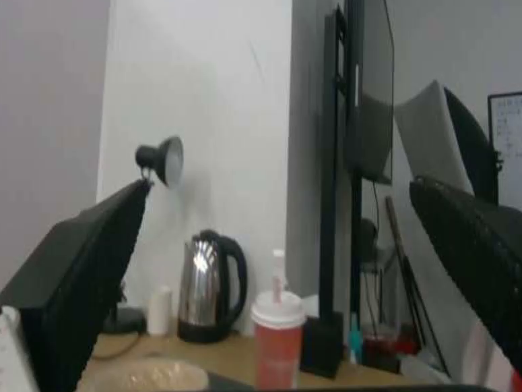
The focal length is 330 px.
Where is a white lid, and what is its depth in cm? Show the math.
Position in the image: (275, 316)
Endpoints: (252, 309), (304, 311)
Span in pixels = √((304 - 252)² + (311 - 309)²) = 52 px
Physical span ≈ 8.3 cm
Distance from the camera = focal length × physical span / span in pixels = 330 × 8.3 / 52 = 52.7 cm
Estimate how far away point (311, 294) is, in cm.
112.1
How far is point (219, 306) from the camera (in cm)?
95.9
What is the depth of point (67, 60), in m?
1.313
